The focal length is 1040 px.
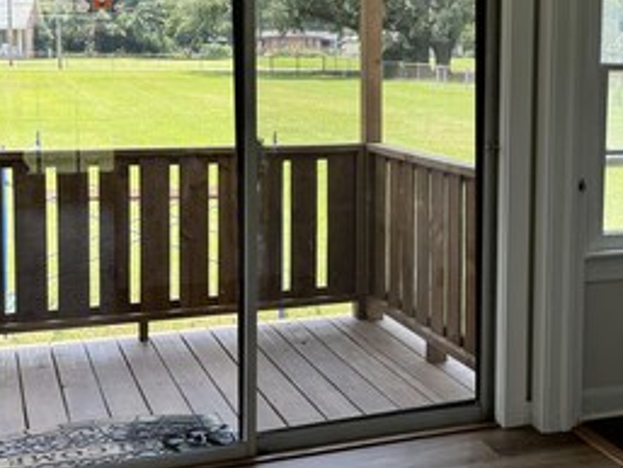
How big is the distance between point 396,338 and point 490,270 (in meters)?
0.43

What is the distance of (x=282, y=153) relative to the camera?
363 cm

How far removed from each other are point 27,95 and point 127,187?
1.40ft

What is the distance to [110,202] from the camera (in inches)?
139

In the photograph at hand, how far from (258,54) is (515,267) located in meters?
1.22

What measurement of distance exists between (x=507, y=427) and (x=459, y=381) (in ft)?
0.82

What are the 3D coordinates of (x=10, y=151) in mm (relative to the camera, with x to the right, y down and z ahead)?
(-933, -266, 3402)

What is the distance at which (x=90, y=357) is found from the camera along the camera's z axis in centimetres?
365

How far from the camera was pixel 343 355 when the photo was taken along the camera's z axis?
3849 mm

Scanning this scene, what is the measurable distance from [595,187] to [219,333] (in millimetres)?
1530

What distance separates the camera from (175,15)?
3416 mm

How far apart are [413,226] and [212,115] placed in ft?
2.79

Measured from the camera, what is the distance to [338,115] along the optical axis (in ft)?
12.0

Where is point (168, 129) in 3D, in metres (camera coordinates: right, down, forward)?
(-0.47, -0.35, 3.52)

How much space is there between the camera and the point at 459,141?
12.6 feet

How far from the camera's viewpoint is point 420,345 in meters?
3.96

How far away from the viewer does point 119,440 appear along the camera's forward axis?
3664 millimetres

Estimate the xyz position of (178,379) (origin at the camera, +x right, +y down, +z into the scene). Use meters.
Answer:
(-0.45, 0.49, 3.74)
